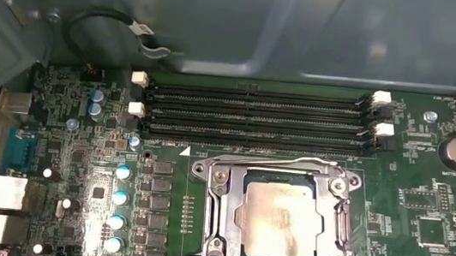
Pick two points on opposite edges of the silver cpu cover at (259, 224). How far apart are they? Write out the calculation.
Real size ≈ 8.3 cm
Edges: (204, 224), (350, 224)
Apparent size = 350 - 204 = 146 px
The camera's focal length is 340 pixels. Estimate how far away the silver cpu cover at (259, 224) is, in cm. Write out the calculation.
Distance = focal length * real size / apparent size = 340 * 8.3 / 146 = 19.3 cm
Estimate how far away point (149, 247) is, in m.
0.194
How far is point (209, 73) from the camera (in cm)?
22.5
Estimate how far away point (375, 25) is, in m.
0.164
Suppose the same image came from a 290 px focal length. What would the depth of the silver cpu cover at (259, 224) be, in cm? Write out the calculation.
Distance = focal length * real size / apparent size = 290 * 8.3 / 146 = 16.5 cm
